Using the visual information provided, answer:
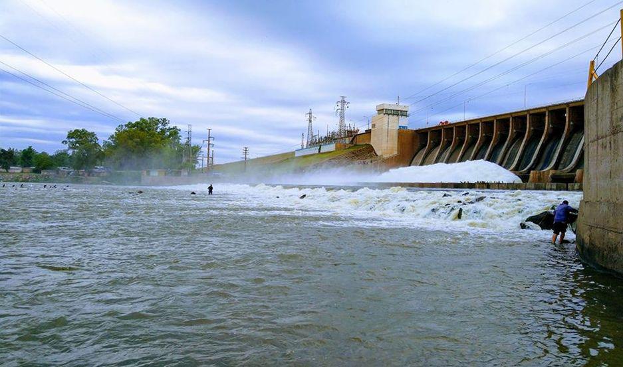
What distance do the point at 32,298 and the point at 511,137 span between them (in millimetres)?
41422

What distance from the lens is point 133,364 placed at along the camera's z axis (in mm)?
3316

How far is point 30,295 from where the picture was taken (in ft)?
16.7

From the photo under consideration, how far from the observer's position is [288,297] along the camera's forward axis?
5336 millimetres

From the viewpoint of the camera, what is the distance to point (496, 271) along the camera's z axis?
23.7ft

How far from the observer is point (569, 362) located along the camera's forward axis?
3.55 m

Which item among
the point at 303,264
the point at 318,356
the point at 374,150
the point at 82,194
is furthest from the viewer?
the point at 374,150

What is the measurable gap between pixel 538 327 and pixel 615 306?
1.50 meters

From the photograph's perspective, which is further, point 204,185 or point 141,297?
point 204,185

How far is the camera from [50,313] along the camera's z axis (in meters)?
4.43

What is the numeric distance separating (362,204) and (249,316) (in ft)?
61.6

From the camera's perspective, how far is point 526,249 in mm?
9609

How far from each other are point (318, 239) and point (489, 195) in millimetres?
10778

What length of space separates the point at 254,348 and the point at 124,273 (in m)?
3.51

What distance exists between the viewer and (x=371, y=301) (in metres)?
5.25

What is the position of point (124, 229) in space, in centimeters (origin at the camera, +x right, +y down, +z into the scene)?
(-517, 129, 1181)

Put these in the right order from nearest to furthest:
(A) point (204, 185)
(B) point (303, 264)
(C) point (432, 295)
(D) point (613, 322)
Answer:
1. (D) point (613, 322)
2. (C) point (432, 295)
3. (B) point (303, 264)
4. (A) point (204, 185)

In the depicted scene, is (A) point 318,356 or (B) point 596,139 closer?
(A) point 318,356

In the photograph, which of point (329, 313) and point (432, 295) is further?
point (432, 295)

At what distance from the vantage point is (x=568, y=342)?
3.97m

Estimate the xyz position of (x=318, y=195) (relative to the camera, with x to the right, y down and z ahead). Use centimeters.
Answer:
(48, 86, 3070)

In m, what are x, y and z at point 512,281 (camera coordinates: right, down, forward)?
(3.09, 1.50, 6.55)

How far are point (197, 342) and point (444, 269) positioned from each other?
484 cm
